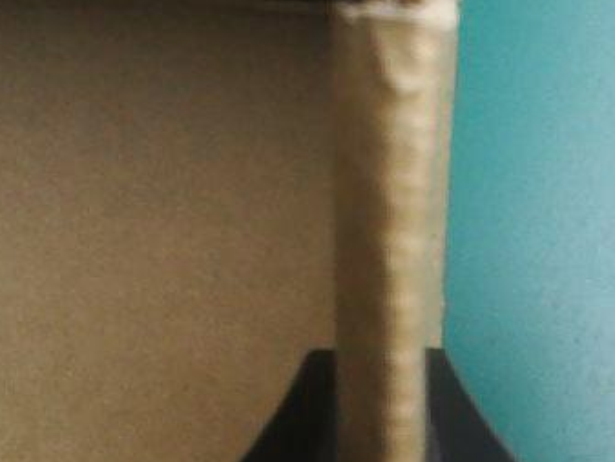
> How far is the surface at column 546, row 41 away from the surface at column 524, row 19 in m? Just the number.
0.013
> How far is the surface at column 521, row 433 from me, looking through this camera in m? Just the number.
0.306
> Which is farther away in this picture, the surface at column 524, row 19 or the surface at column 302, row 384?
surface at column 524, row 19
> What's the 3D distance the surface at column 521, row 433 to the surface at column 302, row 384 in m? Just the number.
0.218
